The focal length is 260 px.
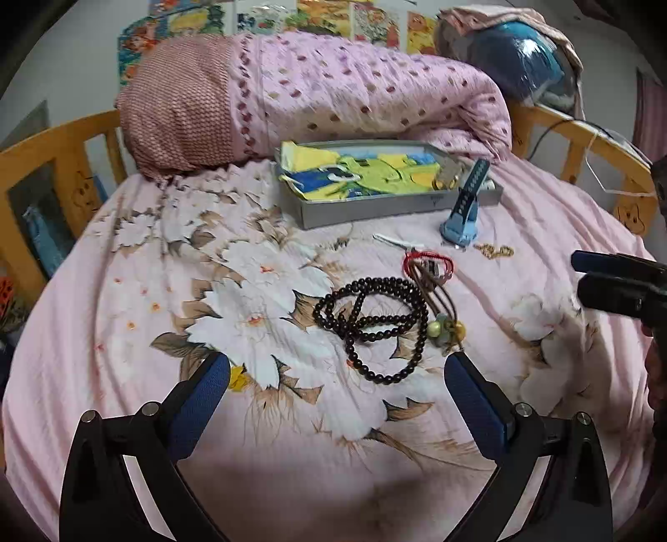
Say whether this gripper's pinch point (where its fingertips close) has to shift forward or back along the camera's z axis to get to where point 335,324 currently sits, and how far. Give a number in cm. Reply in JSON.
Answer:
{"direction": "forward", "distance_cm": 5.5}

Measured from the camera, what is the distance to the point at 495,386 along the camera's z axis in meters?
0.075

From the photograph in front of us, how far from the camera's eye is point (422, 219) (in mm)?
309

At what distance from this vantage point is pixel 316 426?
130 mm

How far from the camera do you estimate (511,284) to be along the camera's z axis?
0.226 metres

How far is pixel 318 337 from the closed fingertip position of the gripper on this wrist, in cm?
4.8

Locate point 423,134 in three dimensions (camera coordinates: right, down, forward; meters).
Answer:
(0.220, -0.362, 0.533)

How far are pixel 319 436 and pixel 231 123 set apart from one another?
19.02 inches

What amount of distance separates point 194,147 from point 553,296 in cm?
61.4

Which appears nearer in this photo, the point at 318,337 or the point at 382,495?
the point at 382,495

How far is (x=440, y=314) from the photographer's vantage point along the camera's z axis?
185 millimetres

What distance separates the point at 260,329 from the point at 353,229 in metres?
0.161

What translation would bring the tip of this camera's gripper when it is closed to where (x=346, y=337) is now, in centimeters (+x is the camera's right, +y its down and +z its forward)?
(0.8, 0.5, 4.7)

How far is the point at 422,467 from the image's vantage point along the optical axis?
109 millimetres

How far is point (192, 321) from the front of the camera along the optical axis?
0.600 ft

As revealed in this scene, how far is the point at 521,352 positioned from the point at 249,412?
8.16 inches

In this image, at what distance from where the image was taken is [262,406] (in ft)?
0.456

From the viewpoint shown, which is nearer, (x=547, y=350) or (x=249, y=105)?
(x=547, y=350)

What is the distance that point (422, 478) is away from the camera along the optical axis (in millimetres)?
104

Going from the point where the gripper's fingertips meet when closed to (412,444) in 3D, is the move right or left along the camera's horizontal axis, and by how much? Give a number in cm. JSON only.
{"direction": "right", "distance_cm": 4.4}

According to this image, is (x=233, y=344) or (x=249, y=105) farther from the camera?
(x=249, y=105)

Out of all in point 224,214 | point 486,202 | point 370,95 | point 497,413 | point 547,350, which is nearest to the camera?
point 497,413

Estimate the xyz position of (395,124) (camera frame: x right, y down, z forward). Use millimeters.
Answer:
(128, -332, 461)

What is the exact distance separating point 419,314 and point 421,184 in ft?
0.951

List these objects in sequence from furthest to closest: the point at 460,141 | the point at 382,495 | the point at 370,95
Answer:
the point at 460,141, the point at 370,95, the point at 382,495

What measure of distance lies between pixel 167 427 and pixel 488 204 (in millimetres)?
450

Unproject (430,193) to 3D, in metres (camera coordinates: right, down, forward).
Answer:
(0.123, -0.113, 0.301)
